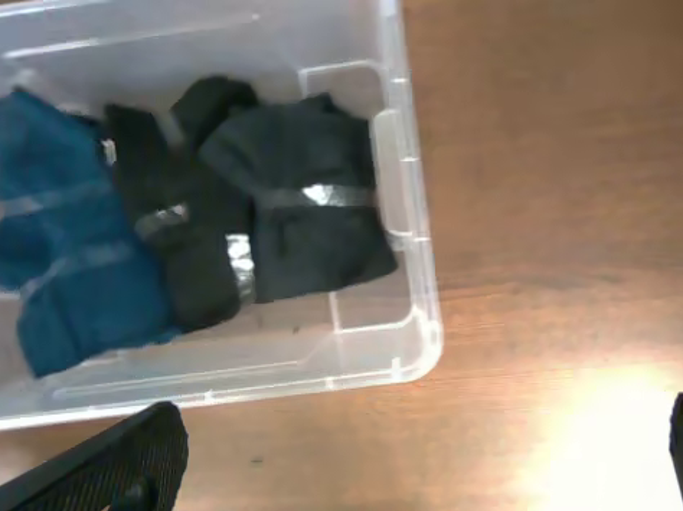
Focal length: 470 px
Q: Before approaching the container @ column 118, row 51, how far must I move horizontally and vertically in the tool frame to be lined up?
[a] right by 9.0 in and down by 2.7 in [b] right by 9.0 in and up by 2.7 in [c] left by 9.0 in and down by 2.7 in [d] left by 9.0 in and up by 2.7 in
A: [d]
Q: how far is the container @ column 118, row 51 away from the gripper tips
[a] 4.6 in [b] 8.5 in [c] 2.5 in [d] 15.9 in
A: [d]
